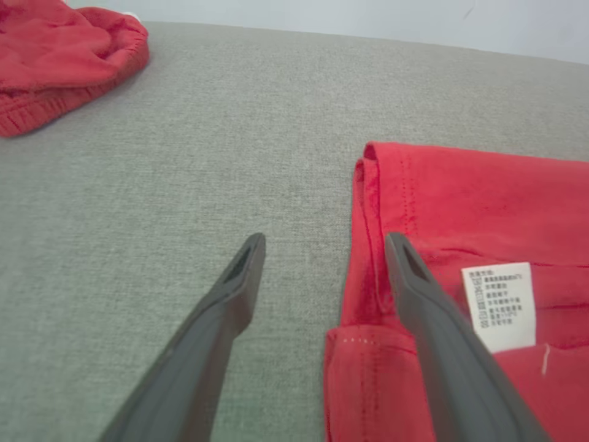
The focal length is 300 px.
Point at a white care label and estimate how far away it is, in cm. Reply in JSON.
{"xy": [500, 293], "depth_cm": 11.2}
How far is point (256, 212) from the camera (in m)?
0.146
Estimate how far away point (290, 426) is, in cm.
10.3
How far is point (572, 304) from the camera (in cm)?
13.1
